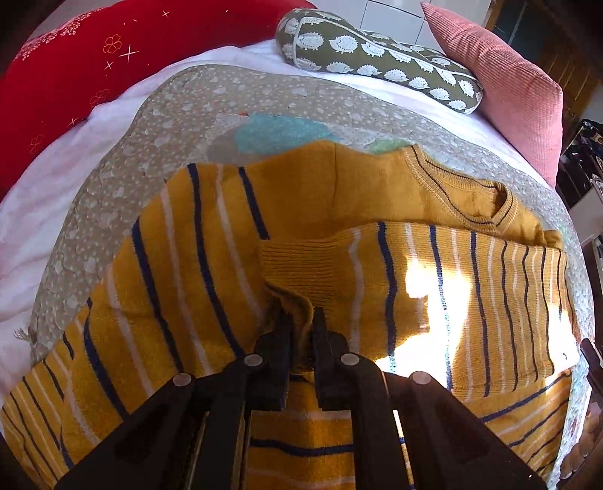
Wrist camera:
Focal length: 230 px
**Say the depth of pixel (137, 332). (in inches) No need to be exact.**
3 in

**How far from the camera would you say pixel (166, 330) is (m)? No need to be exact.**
0.10 m

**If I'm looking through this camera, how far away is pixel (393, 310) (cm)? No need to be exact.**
12 cm

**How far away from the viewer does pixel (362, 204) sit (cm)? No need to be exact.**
15 cm

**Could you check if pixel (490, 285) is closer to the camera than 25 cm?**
yes

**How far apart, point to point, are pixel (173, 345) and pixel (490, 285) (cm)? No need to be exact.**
22 cm

